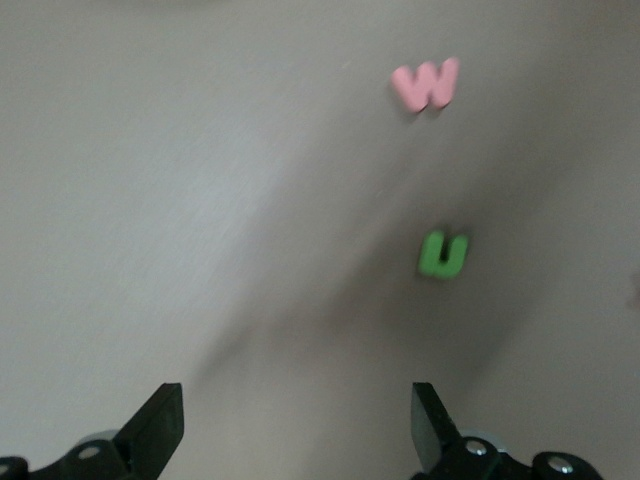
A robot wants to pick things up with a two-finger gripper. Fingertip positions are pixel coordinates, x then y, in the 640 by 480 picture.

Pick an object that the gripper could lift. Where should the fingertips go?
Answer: [[418, 46], [432, 129]]

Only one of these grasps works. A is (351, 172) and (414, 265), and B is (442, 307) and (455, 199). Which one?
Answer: B

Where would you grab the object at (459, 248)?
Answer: [[401, 250], [478, 256]]

